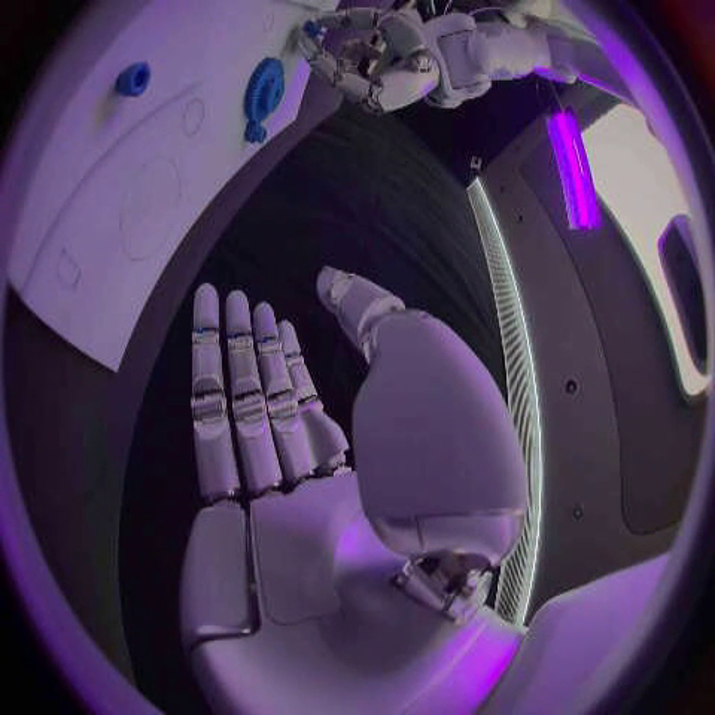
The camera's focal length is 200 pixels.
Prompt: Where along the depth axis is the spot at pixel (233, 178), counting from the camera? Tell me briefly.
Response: 7.2 in from the camera.

